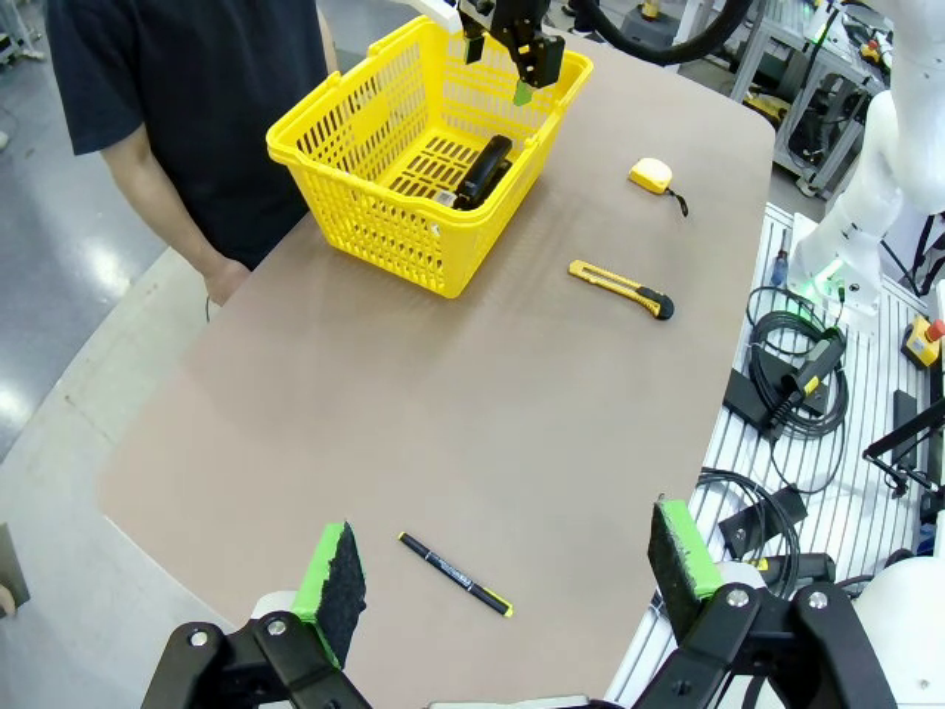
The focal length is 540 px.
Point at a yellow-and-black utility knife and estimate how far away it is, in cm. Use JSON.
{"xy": [651, 299], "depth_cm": 64.8}
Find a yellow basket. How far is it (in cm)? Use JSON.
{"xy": [389, 133], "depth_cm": 68.4}
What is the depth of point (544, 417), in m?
0.58
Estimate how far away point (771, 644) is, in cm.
8.3
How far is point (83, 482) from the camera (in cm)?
132.9
